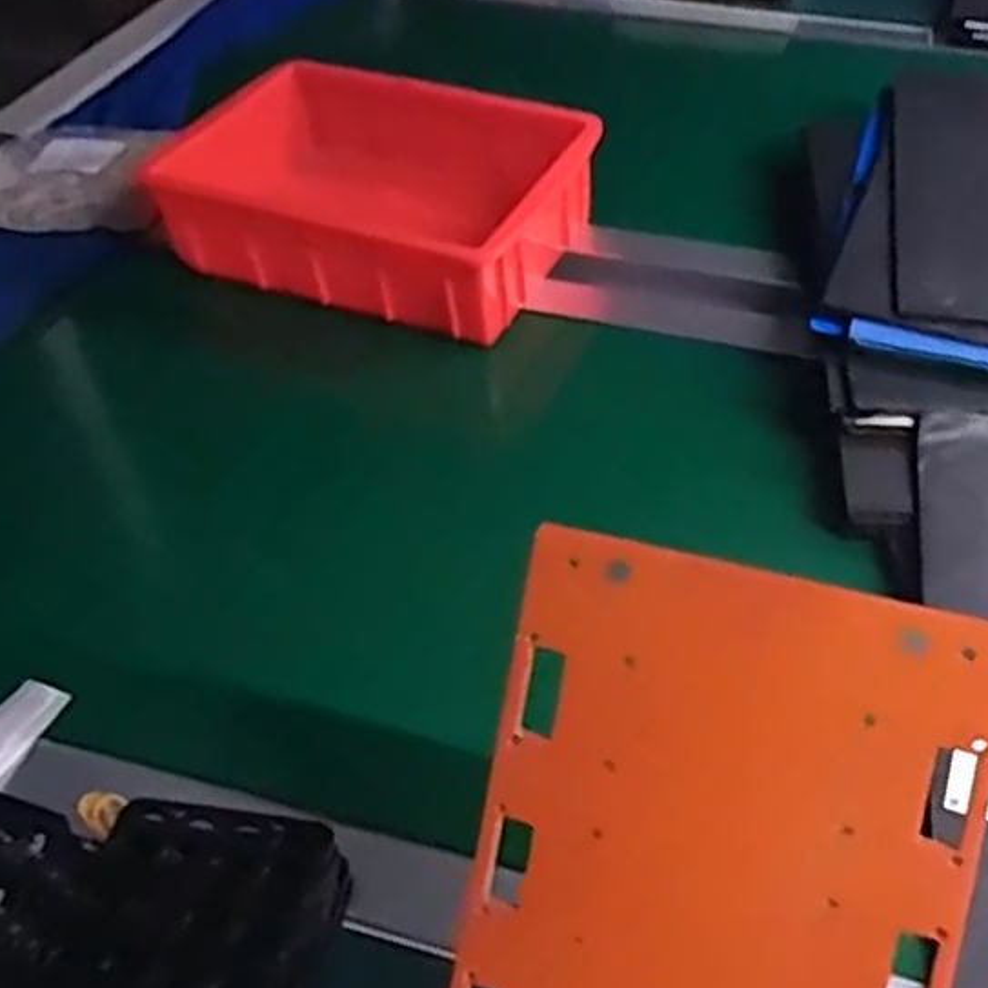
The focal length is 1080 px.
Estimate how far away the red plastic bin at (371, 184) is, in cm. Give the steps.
Endpoints: (151, 156), (577, 241)
Physical span ≈ 33.2 cm
Apparent span = √((577 − 151)² + (241 − 156)²) = 434 px
Distance = focal length × physical span ÷ apparent span = 1080 × 33.2 ÷ 434 = 82.6 cm
